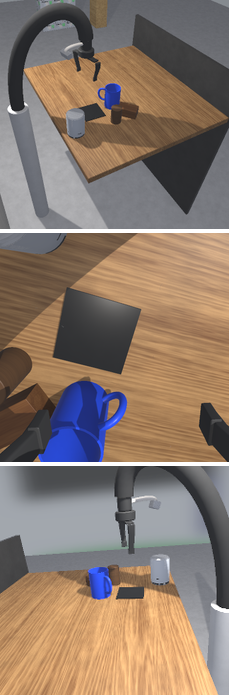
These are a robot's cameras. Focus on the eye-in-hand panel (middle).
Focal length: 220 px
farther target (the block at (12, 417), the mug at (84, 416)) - the block
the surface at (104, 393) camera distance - 336 mm
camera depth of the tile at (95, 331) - 308 mm
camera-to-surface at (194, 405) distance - 347 mm
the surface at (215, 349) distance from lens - 314 mm
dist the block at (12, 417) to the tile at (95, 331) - 161 mm
